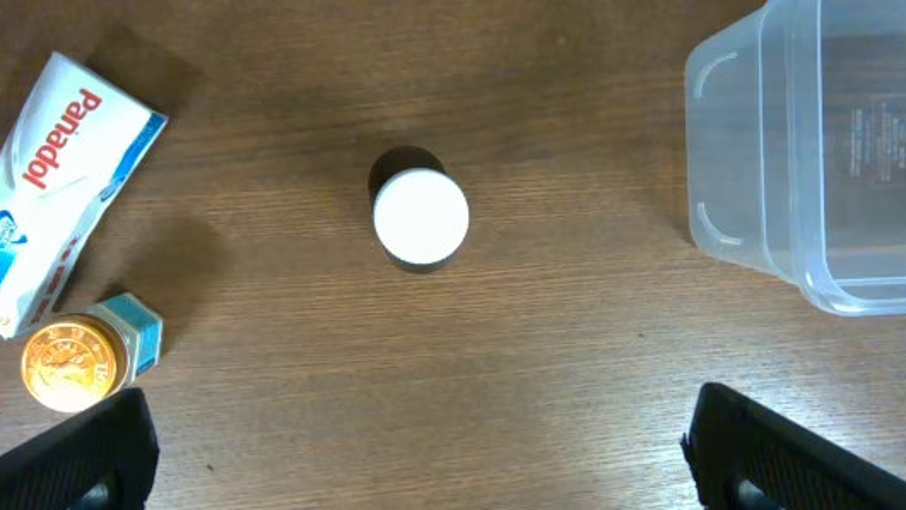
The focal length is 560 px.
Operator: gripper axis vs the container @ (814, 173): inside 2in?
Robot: No.
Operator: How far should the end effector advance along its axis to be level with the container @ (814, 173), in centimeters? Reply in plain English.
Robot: Along where the gripper points, the separation between its tips and the container @ (814, 173) is 11.0cm.
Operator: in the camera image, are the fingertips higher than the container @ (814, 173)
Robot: No.
